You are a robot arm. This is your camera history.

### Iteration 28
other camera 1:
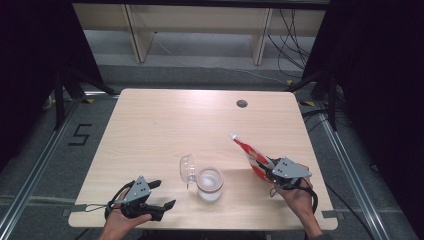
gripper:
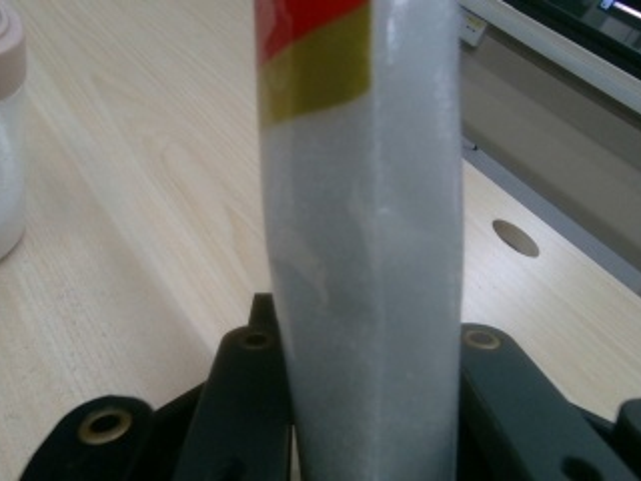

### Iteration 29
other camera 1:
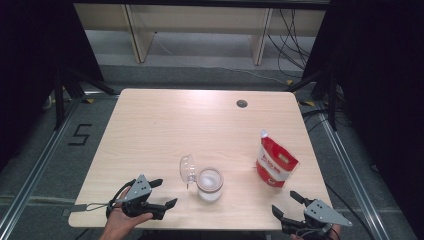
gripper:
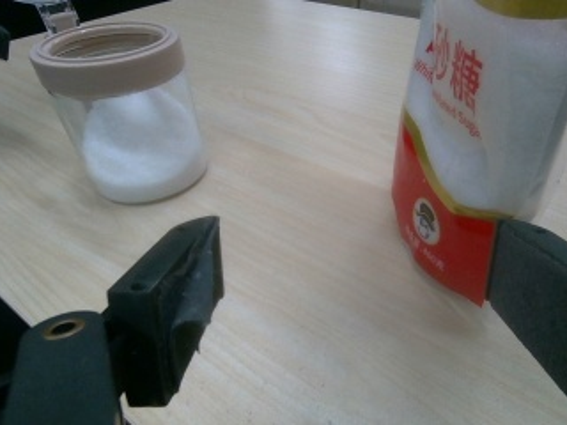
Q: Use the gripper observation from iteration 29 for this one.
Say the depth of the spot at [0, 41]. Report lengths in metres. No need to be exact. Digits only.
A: 0.32
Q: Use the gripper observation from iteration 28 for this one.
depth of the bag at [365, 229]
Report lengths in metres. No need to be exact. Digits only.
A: 0.06
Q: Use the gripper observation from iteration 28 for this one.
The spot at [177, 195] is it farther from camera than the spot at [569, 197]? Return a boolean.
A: False
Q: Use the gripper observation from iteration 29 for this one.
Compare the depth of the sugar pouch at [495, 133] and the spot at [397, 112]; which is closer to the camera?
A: sugar pouch at [495, 133]
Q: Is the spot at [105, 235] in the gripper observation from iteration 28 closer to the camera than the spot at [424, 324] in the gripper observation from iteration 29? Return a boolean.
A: False
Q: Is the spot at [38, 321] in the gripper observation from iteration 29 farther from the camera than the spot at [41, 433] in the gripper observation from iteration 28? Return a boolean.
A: True
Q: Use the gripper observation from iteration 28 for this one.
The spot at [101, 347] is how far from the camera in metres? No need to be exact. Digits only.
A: 0.17
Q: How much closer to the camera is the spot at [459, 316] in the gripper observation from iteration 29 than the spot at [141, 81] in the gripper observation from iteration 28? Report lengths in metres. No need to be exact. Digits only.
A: 0.16
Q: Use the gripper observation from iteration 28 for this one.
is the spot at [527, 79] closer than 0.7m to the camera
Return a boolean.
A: False
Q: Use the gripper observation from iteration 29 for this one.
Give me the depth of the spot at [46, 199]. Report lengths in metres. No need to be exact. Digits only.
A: 0.28
